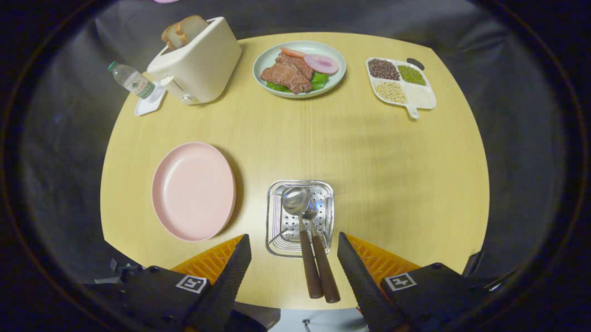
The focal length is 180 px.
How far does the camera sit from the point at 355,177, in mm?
303 mm

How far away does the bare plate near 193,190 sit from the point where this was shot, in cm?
32.4 cm

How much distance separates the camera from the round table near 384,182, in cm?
29.4 cm

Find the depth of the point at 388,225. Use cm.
27.5 cm

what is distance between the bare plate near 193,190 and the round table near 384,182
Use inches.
14.2 in

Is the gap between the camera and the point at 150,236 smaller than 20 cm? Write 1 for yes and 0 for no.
0

